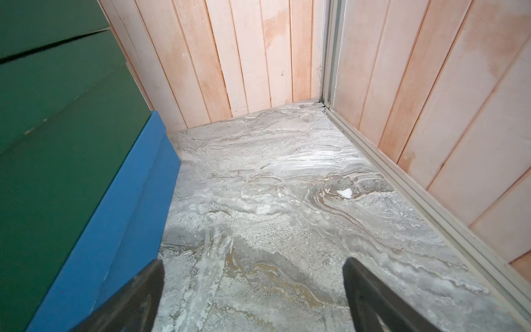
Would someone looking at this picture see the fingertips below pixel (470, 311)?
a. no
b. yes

a

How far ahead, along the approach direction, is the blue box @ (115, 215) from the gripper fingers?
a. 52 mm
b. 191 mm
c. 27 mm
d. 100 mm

d

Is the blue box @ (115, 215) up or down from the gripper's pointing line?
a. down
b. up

a

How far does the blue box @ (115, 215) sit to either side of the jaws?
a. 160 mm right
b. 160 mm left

b

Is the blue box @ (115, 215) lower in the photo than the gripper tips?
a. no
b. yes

a

